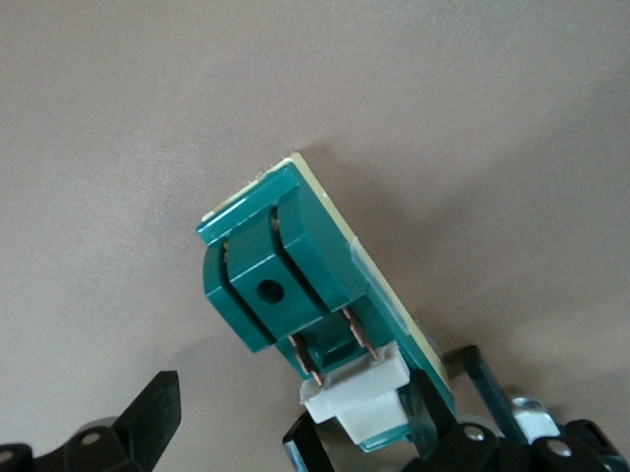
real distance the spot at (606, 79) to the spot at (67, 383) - 280 mm
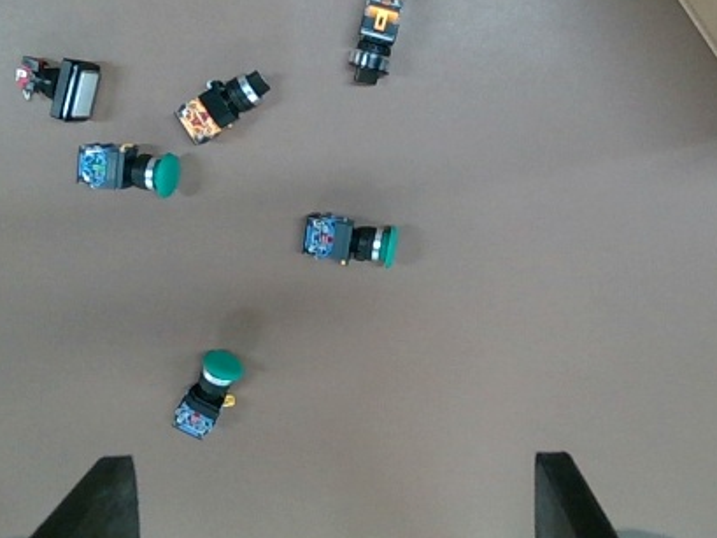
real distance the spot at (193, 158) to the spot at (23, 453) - 341 mm
